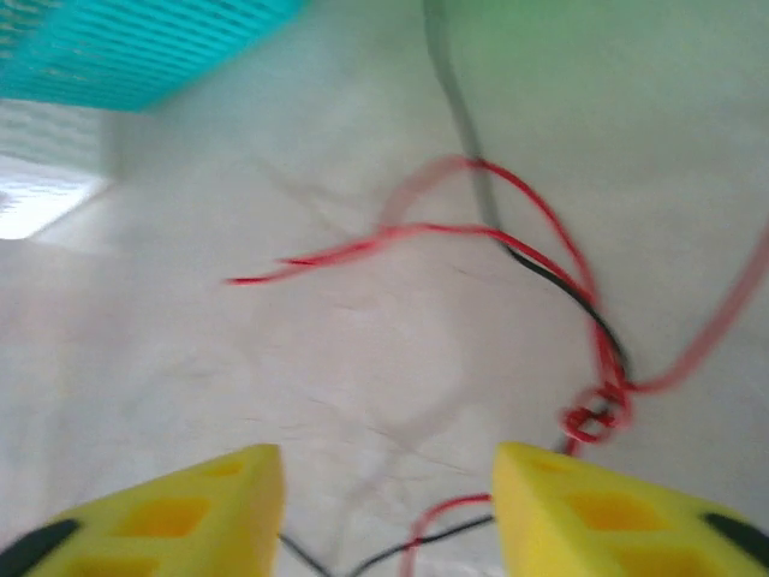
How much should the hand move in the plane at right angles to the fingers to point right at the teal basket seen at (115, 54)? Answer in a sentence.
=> The move is 5.9 in left and 3.0 in up.
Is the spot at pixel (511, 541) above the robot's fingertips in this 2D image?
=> No.
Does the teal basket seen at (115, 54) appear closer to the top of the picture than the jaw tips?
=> Yes.
